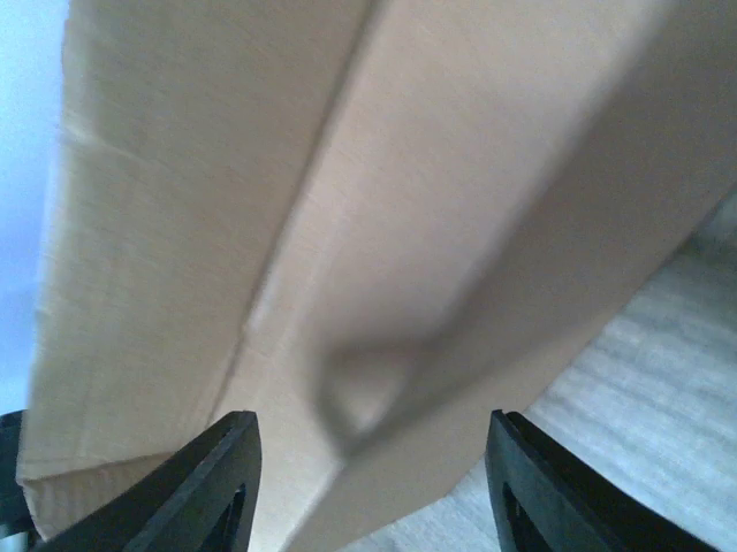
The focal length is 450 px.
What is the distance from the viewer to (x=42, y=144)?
21.33 inches

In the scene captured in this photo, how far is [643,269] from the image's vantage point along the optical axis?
125 mm

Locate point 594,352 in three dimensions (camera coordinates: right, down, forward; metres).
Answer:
(0.075, 0.025, 0.147)

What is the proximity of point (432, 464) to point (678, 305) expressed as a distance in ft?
0.286

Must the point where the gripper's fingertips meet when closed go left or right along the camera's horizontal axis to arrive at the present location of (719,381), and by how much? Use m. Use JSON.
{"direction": "right", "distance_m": 0.096}

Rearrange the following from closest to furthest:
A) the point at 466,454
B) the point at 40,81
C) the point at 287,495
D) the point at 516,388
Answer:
1. the point at 287,495
2. the point at 516,388
3. the point at 466,454
4. the point at 40,81

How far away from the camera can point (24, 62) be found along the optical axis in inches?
19.97

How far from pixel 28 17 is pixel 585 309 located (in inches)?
25.49

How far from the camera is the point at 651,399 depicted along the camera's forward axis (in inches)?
5.30

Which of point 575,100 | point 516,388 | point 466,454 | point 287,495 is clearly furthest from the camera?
point 466,454

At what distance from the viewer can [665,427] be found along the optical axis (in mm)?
132

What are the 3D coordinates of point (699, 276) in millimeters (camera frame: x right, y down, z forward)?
(95, 0, 126)

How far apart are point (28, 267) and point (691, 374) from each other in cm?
69.8

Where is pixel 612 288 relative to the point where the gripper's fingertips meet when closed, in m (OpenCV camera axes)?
(0.065, -0.031, 0.026)

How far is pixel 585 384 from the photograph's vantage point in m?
0.149

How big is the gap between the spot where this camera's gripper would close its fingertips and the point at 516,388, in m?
0.060

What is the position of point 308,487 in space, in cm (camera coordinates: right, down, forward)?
(-1.4, 5.1, 10.7)

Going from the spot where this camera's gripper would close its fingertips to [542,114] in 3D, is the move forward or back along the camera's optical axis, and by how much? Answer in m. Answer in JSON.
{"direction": "back", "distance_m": 0.030}

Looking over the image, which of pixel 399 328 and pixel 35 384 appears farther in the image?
pixel 35 384

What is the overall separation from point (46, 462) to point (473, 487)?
150mm

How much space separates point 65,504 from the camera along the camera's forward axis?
13.5 centimetres

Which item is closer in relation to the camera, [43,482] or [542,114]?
[542,114]

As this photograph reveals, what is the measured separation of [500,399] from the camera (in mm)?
134

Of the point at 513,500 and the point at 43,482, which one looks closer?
the point at 513,500

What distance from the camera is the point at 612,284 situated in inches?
4.66

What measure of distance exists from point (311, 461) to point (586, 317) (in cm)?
8.4

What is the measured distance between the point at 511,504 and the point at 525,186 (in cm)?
5.8
